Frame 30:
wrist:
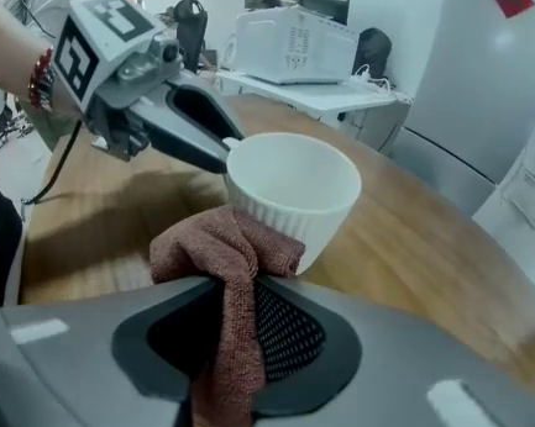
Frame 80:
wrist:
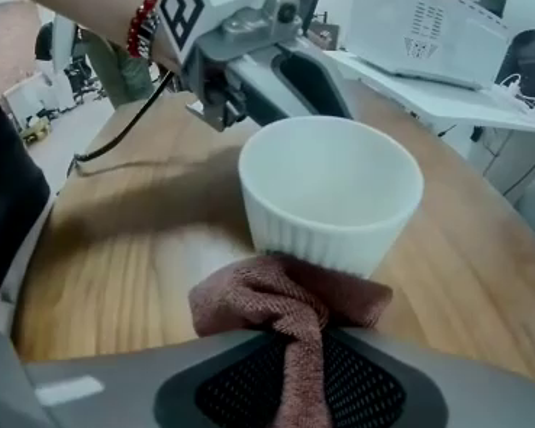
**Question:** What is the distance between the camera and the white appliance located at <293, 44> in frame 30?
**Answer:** About 44.5cm.

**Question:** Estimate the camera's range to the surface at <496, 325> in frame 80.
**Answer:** About 10.9cm.

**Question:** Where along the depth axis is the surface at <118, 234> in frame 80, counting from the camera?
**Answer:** About 20.6cm.

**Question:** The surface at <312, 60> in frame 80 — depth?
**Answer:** About 16.4cm.

